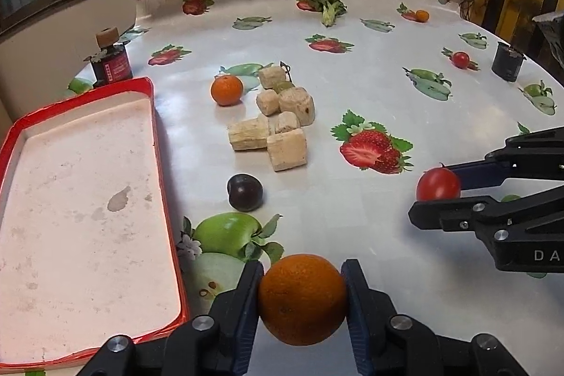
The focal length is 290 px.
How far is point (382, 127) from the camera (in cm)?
29.3
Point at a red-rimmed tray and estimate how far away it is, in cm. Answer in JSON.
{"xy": [79, 222], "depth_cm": 19.4}
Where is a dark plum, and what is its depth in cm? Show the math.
Position in the image: (245, 192)
Opposite edges: (245, 173), (245, 212)
Span in the image = 212 - 173 = 39 px
Actual span ≈ 2.9 cm
Depth = focal length * actual span / span in the image = 290 * 2.9 / 39 = 21.6 cm
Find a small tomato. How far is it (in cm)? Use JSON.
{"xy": [461, 60], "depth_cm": 41.9}
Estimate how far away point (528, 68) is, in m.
0.43
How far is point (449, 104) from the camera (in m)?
0.34
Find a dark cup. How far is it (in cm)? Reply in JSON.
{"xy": [509, 61], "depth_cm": 40.4}
